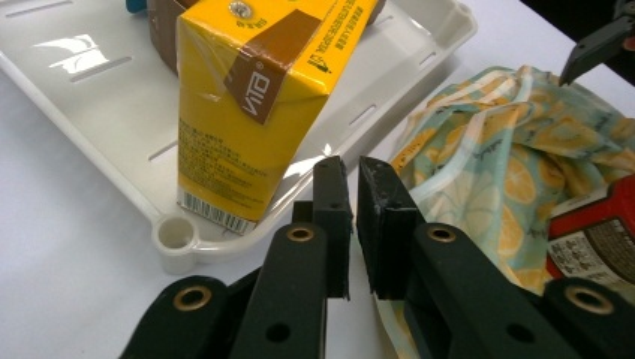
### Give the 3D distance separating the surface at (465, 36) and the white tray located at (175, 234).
about 27.0 centimeters

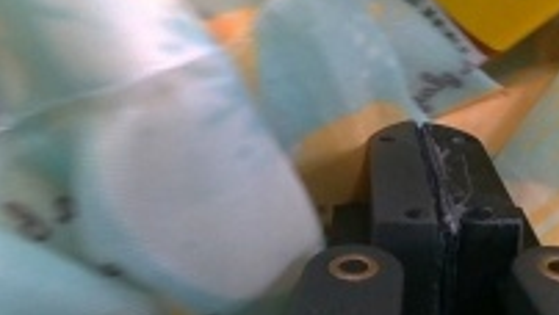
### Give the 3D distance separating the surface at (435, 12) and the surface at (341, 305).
about 5.8 centimeters

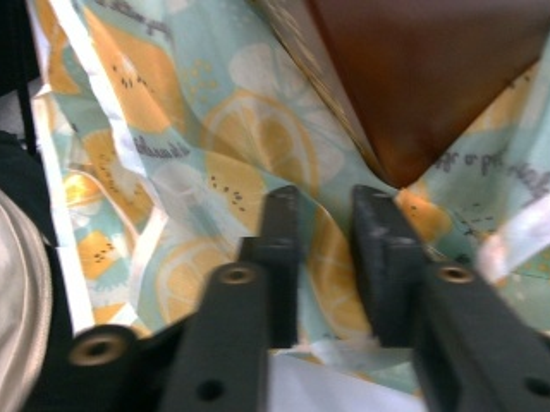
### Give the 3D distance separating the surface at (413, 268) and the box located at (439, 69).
about 5.7 centimeters

